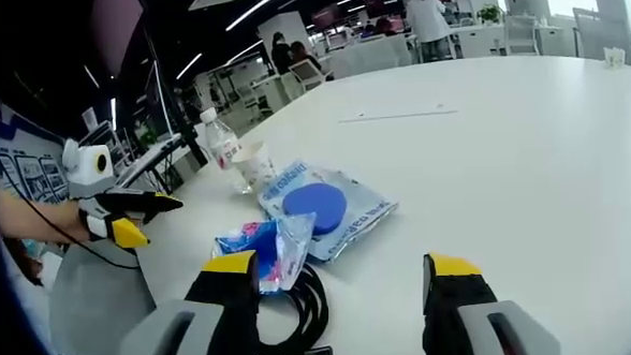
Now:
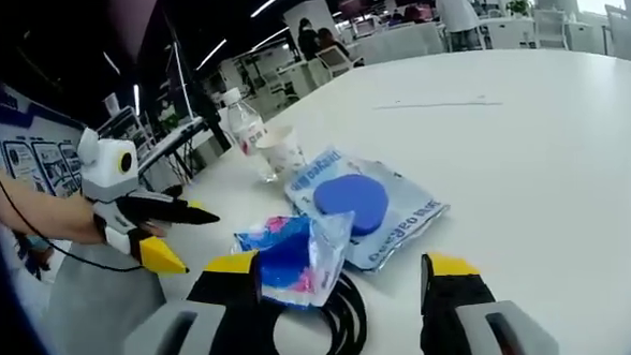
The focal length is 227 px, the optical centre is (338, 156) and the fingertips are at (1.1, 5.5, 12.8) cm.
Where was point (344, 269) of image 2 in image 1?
[307, 261]
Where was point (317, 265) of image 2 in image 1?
[283, 257]
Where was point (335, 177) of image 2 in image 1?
[301, 186]
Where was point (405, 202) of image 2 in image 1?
[360, 204]
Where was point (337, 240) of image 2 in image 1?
[300, 236]
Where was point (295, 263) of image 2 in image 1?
[266, 257]
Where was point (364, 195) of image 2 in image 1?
[325, 200]
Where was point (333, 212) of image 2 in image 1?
[297, 213]
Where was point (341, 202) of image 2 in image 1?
[306, 206]
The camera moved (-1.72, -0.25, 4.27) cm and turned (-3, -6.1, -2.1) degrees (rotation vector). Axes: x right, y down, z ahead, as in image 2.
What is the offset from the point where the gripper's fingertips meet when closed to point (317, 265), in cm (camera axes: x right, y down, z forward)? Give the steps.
In image 1: (283, 257)
Lens distortion: small
Without the rotation = (283, 257) rotated by (3, 6.1, 2.1) degrees = (306, 240)
Parallax in y = 240 - 265 = -25 px
Pixels from centre = 240 - 156 = 84 px
Depth = (focal length * move down - pixels from centre * move ahead) / parallax = (227 * (-0.25) - 84 * 4.27) / (-25) = (-56.75 - 358.68) / (-25) = -415.43 / (-25) = 16.6 cm
Right of the camera: about -1.7 cm
Down from the camera: about 8.7 cm
Offset = (right, down, depth) - fingertips = (-1.7, 8.7, 16.6) - (1.1, 5.5, 12.8) = (-2.8, 3.2, 3.8) cm
Is that point where the fingertips would close? no
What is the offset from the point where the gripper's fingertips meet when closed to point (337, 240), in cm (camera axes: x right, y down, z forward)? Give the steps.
In image 1: (300, 236)
Lens distortion: small
Without the rotation = (300, 236) rotated by (3, 6.1, 2.1) degrees = (322, 221)
Parallax in y = 221 - 240 = -19 px
Pixels from centre = 221 - 156 = 65 px
Depth = (focal length * move down - pixels from centre * move ahead) / parallax = (227 * (-0.25) - 65 * 4.27) / (-19) = (-56.75 - 277.55) / (-19) = -334.3 / (-19) = 17.6 cm
Right of the camera: about -0.1 cm
Down from the camera: about 6.9 cm
Offset = (right, down, depth) - fingertips = (-0.1, 6.9, 17.6) - (1.1, 5.5, 12.8) = (-1.2, 1.4, 4.8) cm
Is that point where the fingertips would close? no
